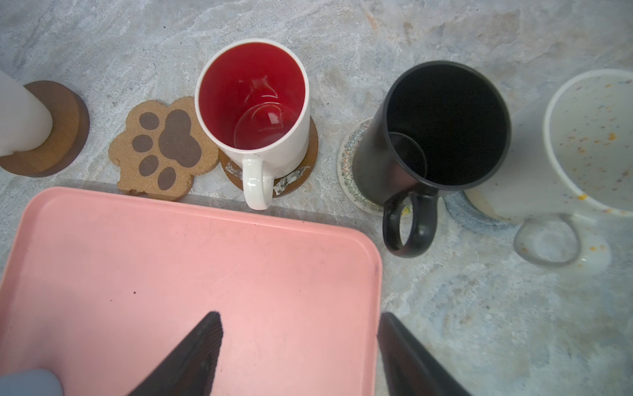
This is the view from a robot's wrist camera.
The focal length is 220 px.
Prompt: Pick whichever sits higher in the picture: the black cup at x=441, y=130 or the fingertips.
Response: The black cup at x=441, y=130 is higher in the picture.

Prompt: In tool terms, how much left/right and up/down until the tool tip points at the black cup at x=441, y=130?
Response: Correction is 12.3 cm to the right and 5.0 cm up.

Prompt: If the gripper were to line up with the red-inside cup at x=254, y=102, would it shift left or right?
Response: Easy: left.

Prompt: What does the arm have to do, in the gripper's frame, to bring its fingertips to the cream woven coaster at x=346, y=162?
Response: The cream woven coaster at x=346, y=162 is 4.7 cm to the right, 1.2 cm up and 17.2 cm forward.

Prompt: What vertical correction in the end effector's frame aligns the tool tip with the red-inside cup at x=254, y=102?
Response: For the arm to point straight at the red-inside cup at x=254, y=102, its up/down shift in the tool frame is 6.8 cm up.

